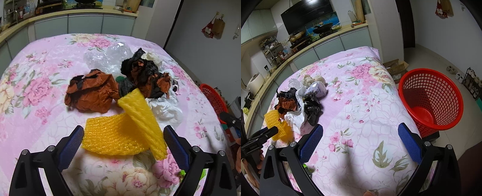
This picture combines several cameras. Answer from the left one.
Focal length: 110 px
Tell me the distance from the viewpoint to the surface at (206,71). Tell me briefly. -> I'd say 147 cm.
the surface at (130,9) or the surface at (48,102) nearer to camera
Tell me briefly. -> The surface at (48,102), I think.
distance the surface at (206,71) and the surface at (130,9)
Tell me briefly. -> Straight line: 170 cm.
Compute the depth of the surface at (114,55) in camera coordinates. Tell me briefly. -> Somewhere near 19 cm.
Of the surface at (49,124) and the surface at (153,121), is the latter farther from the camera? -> nope
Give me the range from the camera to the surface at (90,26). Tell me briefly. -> Around 89 cm.
